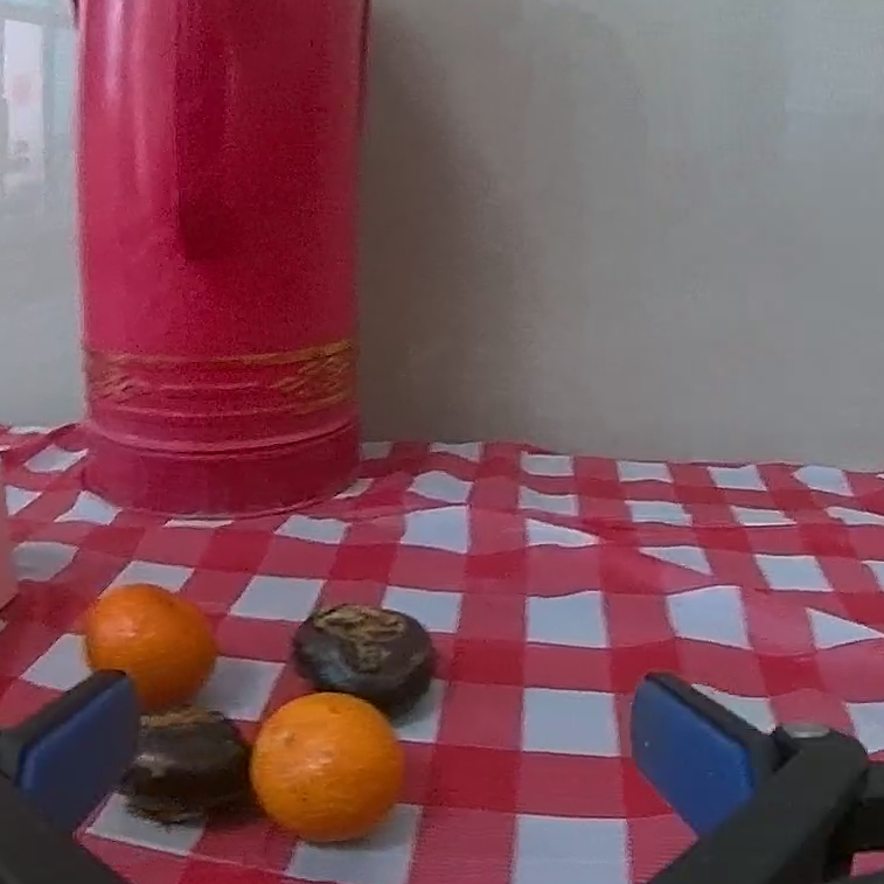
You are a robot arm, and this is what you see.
Query: How far into the scene is the small orange seen at 329,763, counting from the camera? Measure in inches. No need to be exact.
Result: 8
Query: Check whether the small orange seen at 329,763 measures more than 3 inches from side to side. Return a boolean.
Result: false
Query: what depth is the dark fruit seen at 362,652 at
Measure in inches. No need to be exact.
Result: 10
